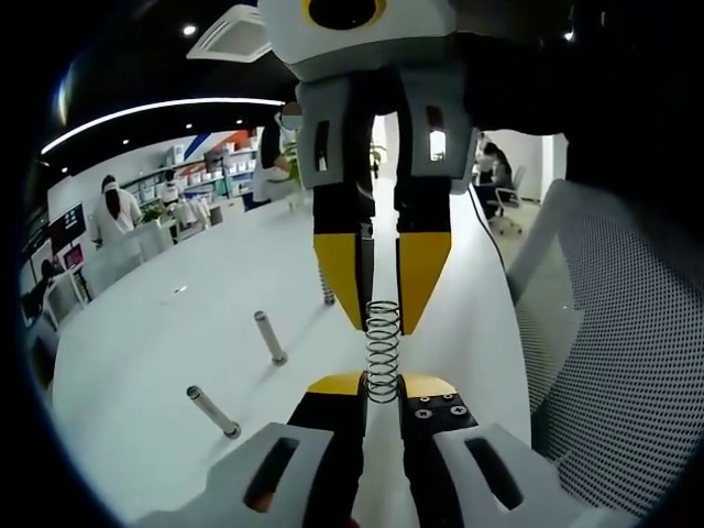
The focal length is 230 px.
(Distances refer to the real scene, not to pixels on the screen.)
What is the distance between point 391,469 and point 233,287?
364 millimetres

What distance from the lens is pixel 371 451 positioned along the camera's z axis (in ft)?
0.407

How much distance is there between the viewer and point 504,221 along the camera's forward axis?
2.656 m

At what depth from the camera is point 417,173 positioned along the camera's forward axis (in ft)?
0.295

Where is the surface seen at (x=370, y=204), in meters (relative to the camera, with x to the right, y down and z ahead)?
(0.000, -0.035, 0.117)

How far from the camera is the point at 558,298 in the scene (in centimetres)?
18.3

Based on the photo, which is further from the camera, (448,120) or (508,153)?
(508,153)

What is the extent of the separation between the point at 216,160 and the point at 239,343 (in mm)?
3808

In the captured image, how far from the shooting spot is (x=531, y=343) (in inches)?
7.64

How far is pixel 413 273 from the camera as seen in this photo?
99mm

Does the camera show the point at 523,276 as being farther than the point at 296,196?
No

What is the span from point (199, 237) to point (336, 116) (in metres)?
0.993

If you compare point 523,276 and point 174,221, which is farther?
point 174,221

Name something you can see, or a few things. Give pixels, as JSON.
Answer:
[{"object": "spring", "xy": [382, 350]}]

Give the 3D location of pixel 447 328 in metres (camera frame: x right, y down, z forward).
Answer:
(0.082, 0.061, 0.233)

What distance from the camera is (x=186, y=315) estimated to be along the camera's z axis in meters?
0.283

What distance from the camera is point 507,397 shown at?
14.5 cm

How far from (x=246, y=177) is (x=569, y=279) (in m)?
4.797
